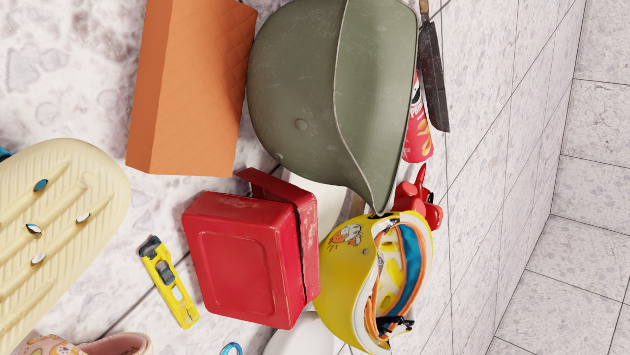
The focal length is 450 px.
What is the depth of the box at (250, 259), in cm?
53.4
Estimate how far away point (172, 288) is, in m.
0.516
